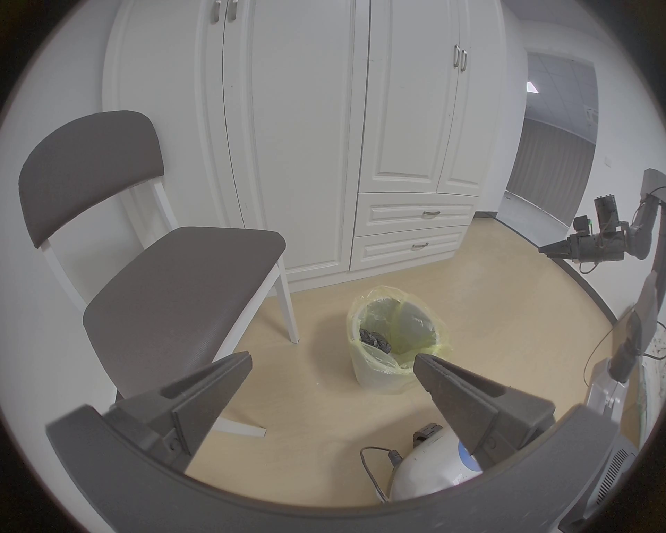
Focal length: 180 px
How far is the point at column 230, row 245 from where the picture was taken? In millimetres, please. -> 337mm
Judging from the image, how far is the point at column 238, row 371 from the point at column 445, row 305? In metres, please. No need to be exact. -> 0.93m
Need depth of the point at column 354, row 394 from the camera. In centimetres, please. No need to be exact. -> 50cm
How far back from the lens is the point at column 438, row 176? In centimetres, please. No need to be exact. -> 66cm
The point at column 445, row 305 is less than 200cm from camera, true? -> Yes
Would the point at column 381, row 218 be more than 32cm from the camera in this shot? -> Yes
